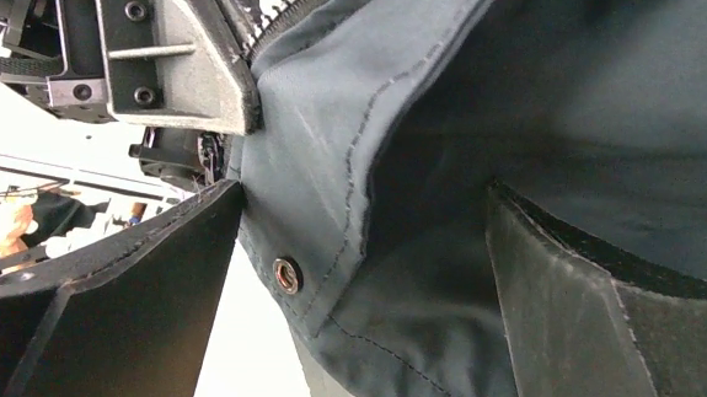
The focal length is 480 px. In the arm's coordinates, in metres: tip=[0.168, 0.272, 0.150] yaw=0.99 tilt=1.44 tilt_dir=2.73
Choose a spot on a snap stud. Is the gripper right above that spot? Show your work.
Snap stud: at (288, 272)
Going straight down, the gripper lands at: (360, 193)
Gap right in the image ~ -0.009 m
Gap up in the image ~ -0.025 m
Image right, in the arm's axes = (cos(yaw), sin(yaw)) = (cos(0.99), sin(0.99)) = (0.549, 0.836)
Image up, in the arm's axes = (-sin(yaw), cos(yaw)) = (-0.836, 0.549)
Move = gap right * image right + gap up * image up = -0.009 * (0.549, 0.836) + (-0.025) * (-0.836, 0.549) = (0.016, -0.021) m
New position = tip + move = (0.168, 0.272) + (0.016, -0.021) = (0.184, 0.251) m
Distance to move = sqrt(0.016**2 + (-0.021)**2) = 0.026 m
Lined up (within 0.02 m)? 0.026 >= 0.02, so no
